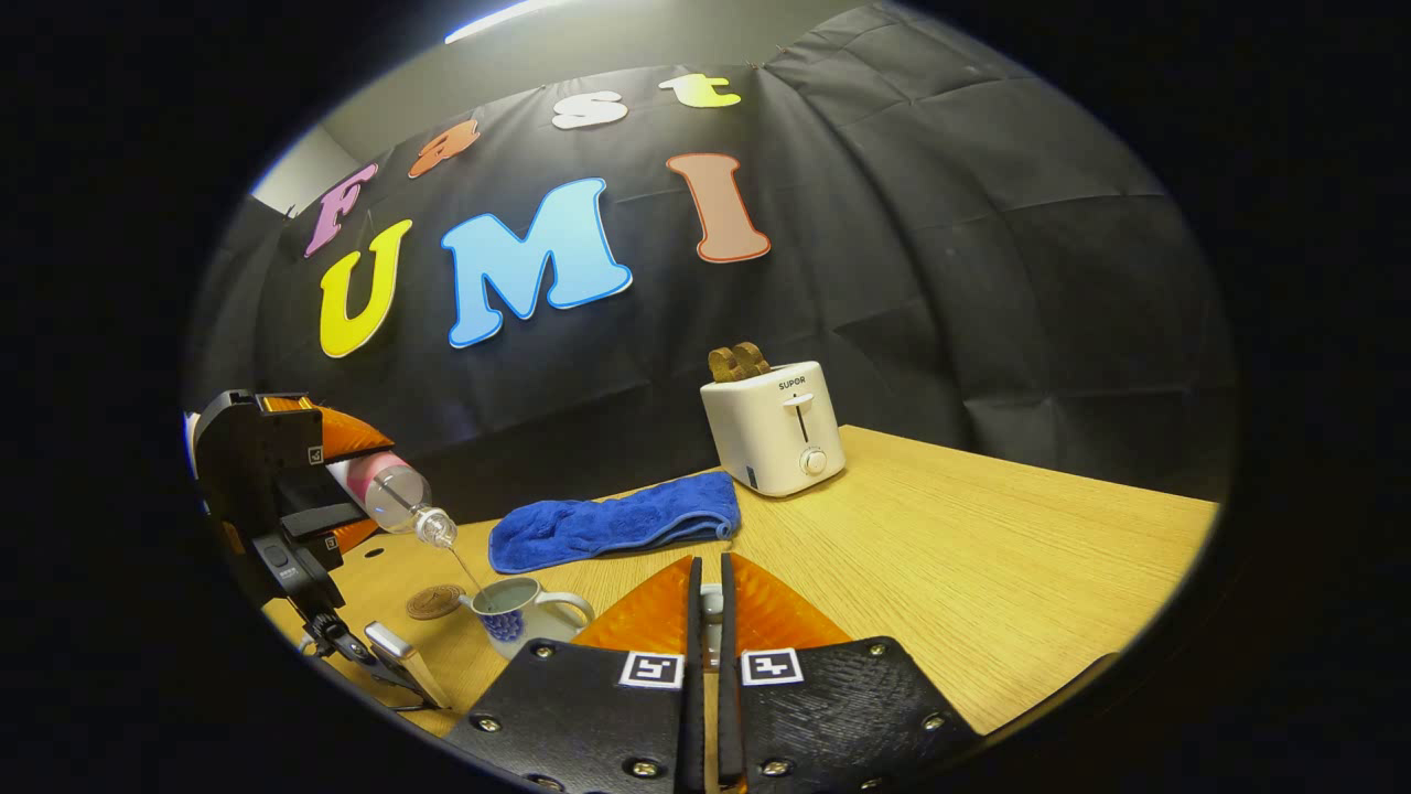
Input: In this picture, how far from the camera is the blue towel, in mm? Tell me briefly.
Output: The camera is 363 millimeters from the blue towel.
